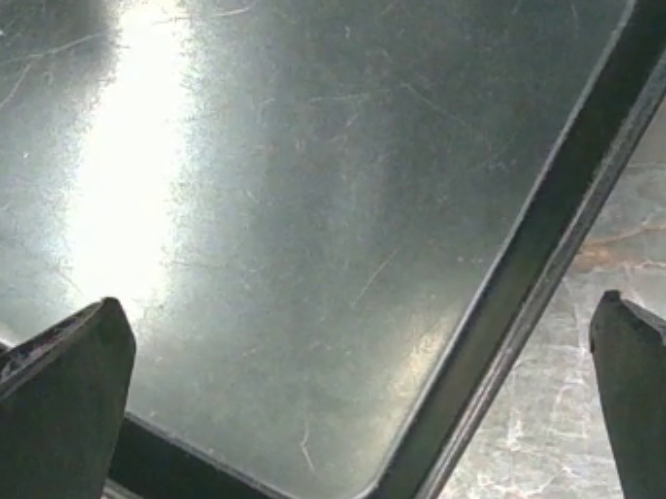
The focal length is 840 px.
- Tell me the distance from the viewpoint to the spot at pixel column 542, row 439. I need it in meters.
- Measured from the camera, the spot at pixel column 542, row 439 is 0.264 m away.
- Depth reading at the spot at pixel column 663, row 365, in meters?
- Along the camera's viewing axis, the spot at pixel column 663, row 365 is 0.114 m out.
- What's the straight distance from the spot at pixel column 455, row 226 over to the spot at pixel column 498, row 329, in meters?
- Between the spot at pixel column 455, row 226 and the spot at pixel column 498, row 329, the distance is 0.034 m.
- Estimate the distance between the camera and the spot at pixel column 33, row 4. I need it in meters.
- The spot at pixel column 33, row 4 is at a depth of 0.268 m.
- How far away from the viewer does the spot at pixel column 455, row 226 sit, in meters?
- The camera sees the spot at pixel column 455, row 226 at a depth of 0.254 m.
- What's the camera depth reading for the spot at pixel column 544, row 286, in meters?
- The spot at pixel column 544, row 286 lies at roughly 0.227 m from the camera.
- Does the spot at pixel column 564, row 39 sit beyond the 0.1 m mark from the camera? (Y/N)
- Y
- What is the distance between the camera and the spot at pixel column 498, row 329, in meters?
- The camera sees the spot at pixel column 498, row 329 at a depth of 0.243 m.
